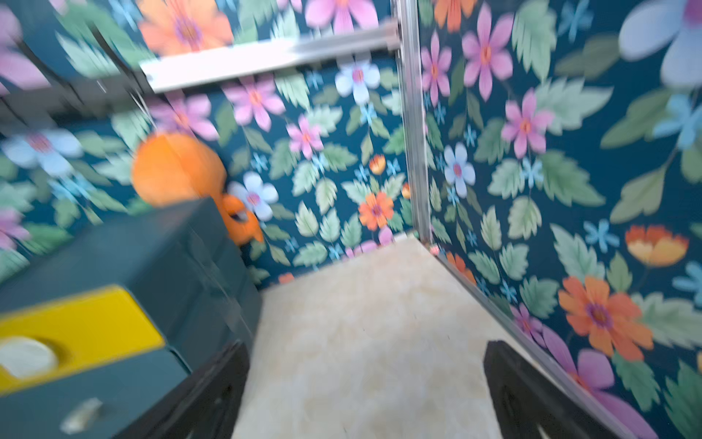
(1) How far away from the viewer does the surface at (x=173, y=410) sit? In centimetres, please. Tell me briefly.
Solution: Maybe 6.6 cm.
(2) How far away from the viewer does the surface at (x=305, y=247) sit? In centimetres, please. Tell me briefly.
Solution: Maybe 55.4 cm.
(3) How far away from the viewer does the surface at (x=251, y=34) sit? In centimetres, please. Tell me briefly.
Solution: Maybe 38.6 cm.
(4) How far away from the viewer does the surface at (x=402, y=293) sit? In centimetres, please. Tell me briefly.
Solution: Maybe 44.7 cm.
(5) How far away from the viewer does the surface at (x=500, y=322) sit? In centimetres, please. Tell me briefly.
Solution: Maybe 37.0 cm.
